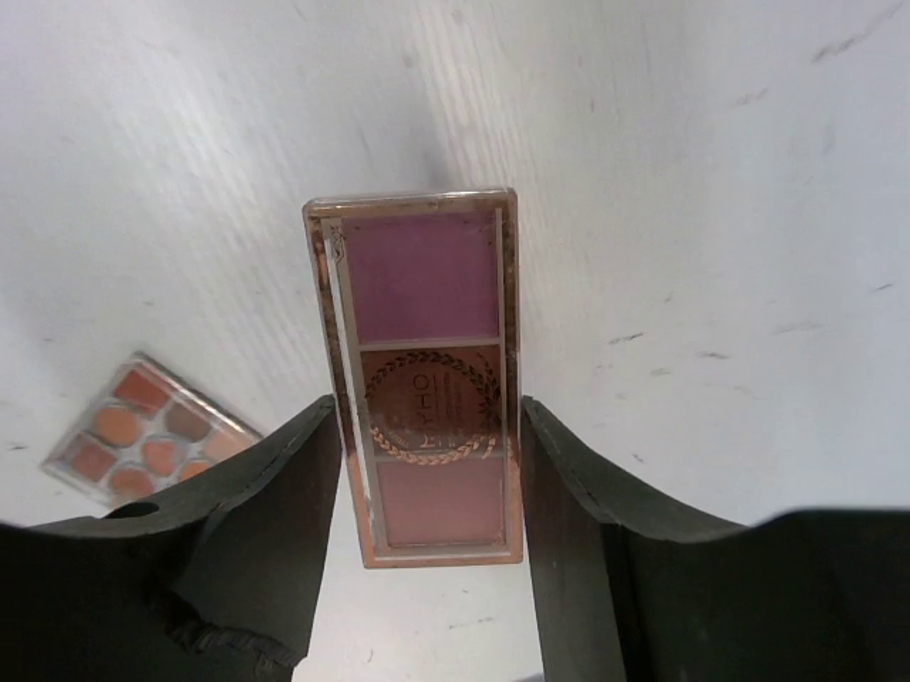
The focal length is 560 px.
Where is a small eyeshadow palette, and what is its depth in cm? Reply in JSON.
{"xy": [415, 270], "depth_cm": 13.5}
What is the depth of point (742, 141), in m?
0.236
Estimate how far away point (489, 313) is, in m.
0.140
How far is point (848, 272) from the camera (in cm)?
26.6
